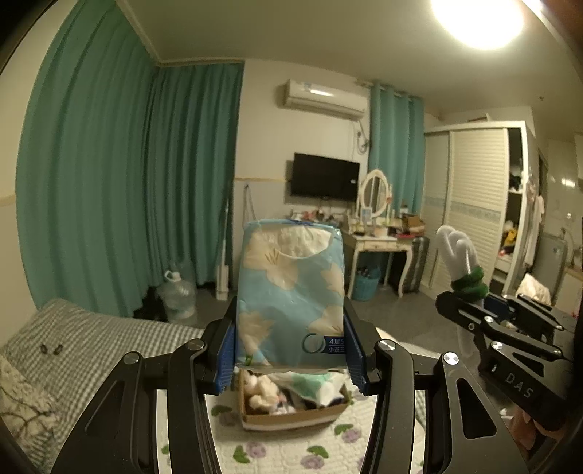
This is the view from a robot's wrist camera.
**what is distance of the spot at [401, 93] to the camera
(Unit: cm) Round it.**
212

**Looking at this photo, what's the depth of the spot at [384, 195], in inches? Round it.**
93

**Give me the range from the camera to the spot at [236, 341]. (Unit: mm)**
88

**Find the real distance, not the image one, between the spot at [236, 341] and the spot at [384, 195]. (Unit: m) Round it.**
2.59

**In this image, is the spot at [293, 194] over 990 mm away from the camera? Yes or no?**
Yes.

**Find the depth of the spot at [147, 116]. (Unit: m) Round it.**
1.60

